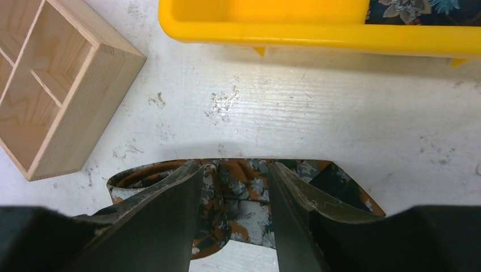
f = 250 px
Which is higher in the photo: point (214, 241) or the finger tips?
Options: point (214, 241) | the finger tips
the finger tips
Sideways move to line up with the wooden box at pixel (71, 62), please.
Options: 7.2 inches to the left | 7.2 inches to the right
7.2 inches to the left
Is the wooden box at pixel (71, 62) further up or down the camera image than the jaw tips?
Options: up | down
up
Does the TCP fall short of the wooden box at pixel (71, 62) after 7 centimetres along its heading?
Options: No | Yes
Yes
